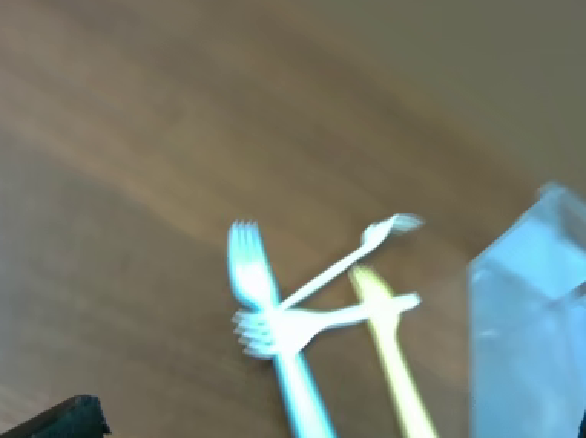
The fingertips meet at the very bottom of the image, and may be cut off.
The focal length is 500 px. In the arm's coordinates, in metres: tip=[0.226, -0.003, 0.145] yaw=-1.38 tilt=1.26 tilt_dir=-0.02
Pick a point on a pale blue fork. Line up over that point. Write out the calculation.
Pale blue fork: at (249, 271)
Spot straight below the gripper: below the picture
Offset right in the picture ≈ 0.028 m
Offset up in the picture ≈ 0.148 m
Picture right, in the arm's axes = (cos(yaw), sin(yaw)) = (cos(-1.38), sin(-1.38)) = (0.190, -0.982)
Picture up, in the arm's axes = (-sin(yaw), cos(yaw)) = (0.982, 0.190)
Move = offset right × picture right + offset up × picture up = 0.028 × (0.190, -0.982) + 0.148 × (0.982, 0.190) = (0.151, 0.001) m
Goal = tip + move = (0.226, -0.003) + (0.151, 0.001) = (0.377, -0.002) m
Length of the move = √(0.151² + 0.001²) = 0.151 m
Lined up before the move (within 0.02 m)? 0.151 ≥ 0.02, so no
